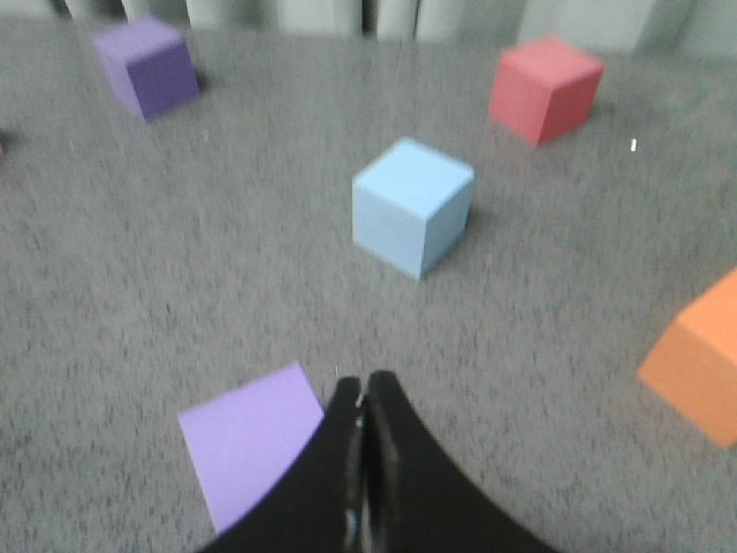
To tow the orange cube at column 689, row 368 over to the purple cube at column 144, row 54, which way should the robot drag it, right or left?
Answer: left
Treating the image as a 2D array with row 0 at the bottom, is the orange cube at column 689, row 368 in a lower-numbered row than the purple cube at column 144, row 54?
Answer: yes
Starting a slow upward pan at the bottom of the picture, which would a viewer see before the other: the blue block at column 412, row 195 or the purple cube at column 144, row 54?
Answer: the blue block
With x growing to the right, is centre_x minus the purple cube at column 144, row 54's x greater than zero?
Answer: yes
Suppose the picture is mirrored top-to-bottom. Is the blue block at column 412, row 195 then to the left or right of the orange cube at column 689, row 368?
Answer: left
